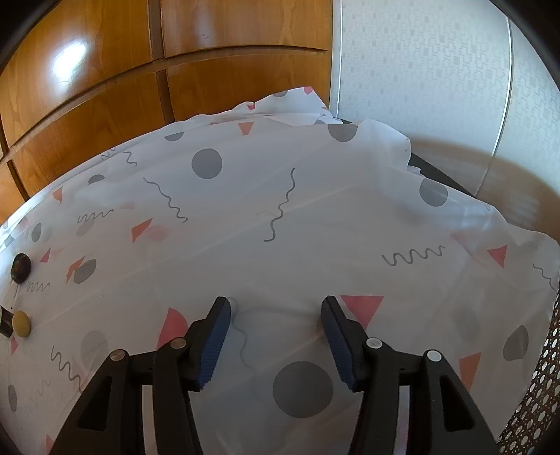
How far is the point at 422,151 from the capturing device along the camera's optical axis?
0.32 m

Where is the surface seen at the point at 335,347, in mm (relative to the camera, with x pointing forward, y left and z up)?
(87, -27, -46)

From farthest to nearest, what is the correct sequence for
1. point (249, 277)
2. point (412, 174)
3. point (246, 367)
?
point (412, 174)
point (249, 277)
point (246, 367)

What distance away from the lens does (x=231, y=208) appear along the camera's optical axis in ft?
0.61

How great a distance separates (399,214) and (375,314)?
0.11 m

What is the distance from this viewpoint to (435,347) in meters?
0.10

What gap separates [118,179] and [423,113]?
508 mm

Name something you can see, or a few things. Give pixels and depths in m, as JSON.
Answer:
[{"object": "tablecloth", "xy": [280, 210], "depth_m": 0.180}]

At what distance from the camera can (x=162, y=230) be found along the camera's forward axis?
0.17 m

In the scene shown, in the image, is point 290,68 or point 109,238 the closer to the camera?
point 109,238

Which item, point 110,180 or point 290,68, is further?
point 290,68

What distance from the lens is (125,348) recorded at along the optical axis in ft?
0.33

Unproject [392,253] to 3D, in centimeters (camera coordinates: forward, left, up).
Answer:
(14.9, -9.0, -0.7)

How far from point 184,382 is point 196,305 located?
6.9 cm

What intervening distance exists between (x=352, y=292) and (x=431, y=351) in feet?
0.23

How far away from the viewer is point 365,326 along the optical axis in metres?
0.11

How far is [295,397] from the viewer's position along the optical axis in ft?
0.29

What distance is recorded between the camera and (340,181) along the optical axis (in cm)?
19.7
